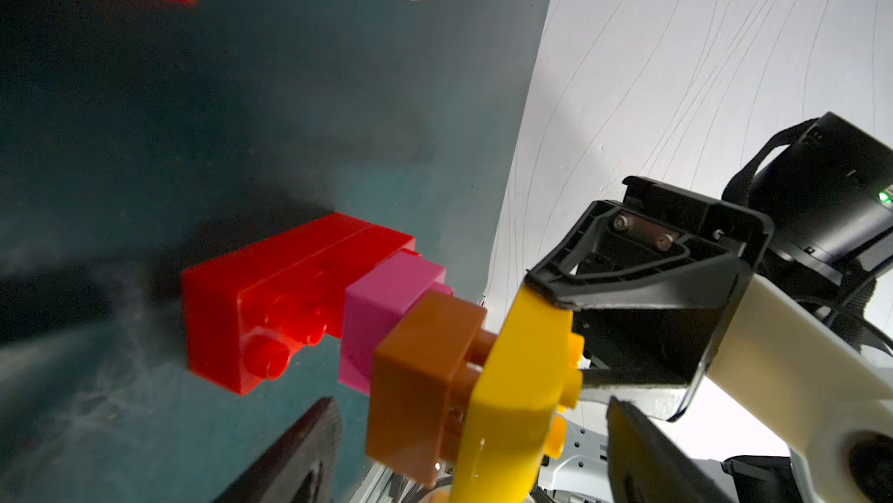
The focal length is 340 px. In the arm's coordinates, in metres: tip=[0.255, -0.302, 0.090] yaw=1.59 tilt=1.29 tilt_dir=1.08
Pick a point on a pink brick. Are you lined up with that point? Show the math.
Pink brick: pixel (389, 289)
Going straight down, the gripper lands at: (348, 367)
Offset right in the image: about 0.021 m
Offset up in the image: about 0.014 m
Image right, in the arm's axes = (cos(yaw), sin(yaw)) = (cos(1.59), sin(1.59)) = (-0.019, 1.000)
Image up, in the arm's axes = (-sin(yaw), cos(yaw)) = (-1.000, -0.019)
Move = offset right * image right + offset up * image up = 0.021 * (-0.019, 1.000) + 0.014 * (-1.000, -0.019) = (-0.014, 0.021) m
Target = tip + move = (0.255, -0.302) + (-0.014, 0.021) = (0.241, -0.281) m
Distance to move = sqrt((-0.014)^2 + 0.021^2) = 0.025 m
Lined up (within 0.02 m)? 0.025 >= 0.02, so no
